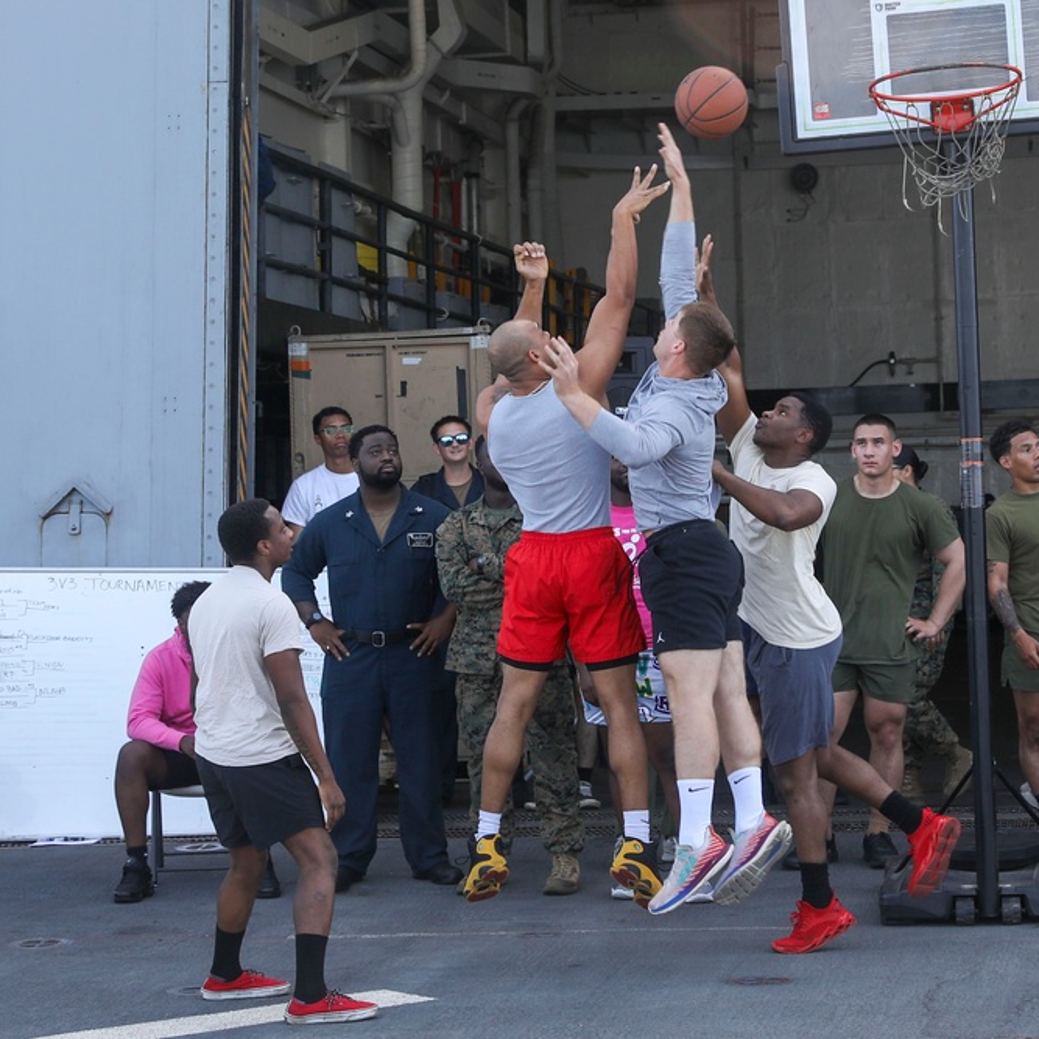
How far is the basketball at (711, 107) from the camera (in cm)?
637.9
